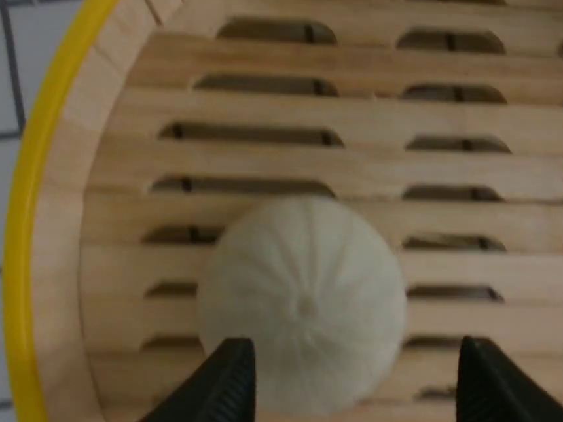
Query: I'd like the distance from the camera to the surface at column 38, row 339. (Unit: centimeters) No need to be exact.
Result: 14 centimeters
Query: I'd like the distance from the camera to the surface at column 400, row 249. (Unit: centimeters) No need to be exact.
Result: 17 centimeters
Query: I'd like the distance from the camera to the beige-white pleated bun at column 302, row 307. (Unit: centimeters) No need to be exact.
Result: 14 centimeters
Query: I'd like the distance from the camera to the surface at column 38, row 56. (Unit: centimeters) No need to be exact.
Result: 20 centimeters
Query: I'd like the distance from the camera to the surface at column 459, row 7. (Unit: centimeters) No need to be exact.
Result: 18 centimeters
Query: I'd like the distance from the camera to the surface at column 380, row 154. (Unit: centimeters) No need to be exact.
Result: 18 centimeters
